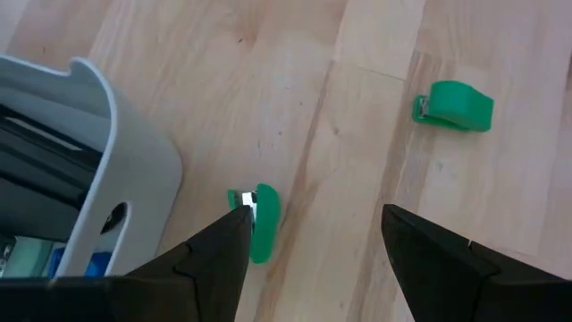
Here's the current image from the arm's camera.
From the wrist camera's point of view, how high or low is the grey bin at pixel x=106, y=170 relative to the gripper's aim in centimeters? up 2.5 cm
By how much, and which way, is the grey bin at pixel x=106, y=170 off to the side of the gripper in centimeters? left 6.2 cm
